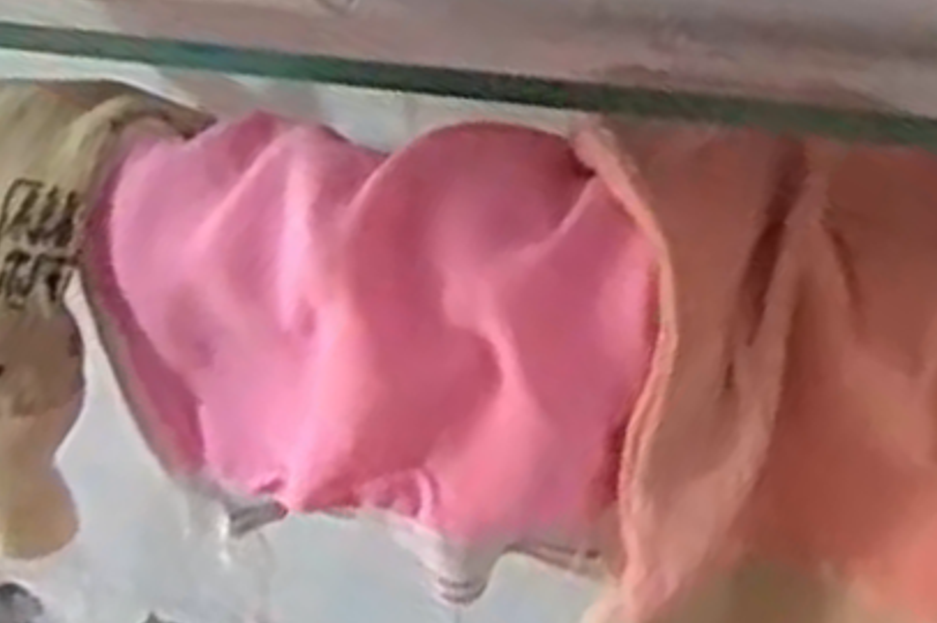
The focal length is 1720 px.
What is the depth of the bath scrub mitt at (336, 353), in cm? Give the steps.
Opposite edges: (99, 324), (656, 324)
Real size ≈ 10.9 cm
Size in the image = 656 - 99 = 557 px
Distance = focal length × real size / size in the image = 1720 × 10.9 / 557 = 33.7 cm
